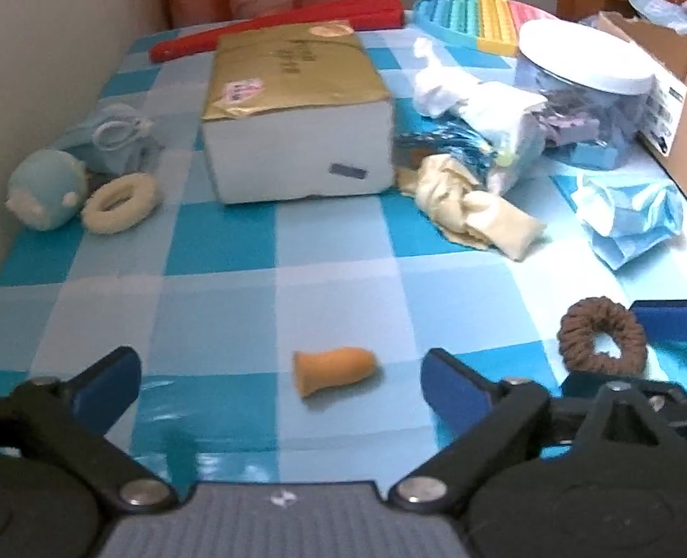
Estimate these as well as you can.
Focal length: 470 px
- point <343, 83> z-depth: 23.1 centimeters
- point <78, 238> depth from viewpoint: 24.4 centimeters
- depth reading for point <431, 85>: 30.0 centimeters
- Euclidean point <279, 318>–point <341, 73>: 13.5 centimeters
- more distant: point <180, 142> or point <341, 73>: point <180, 142>
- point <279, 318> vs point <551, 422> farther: point <279, 318>
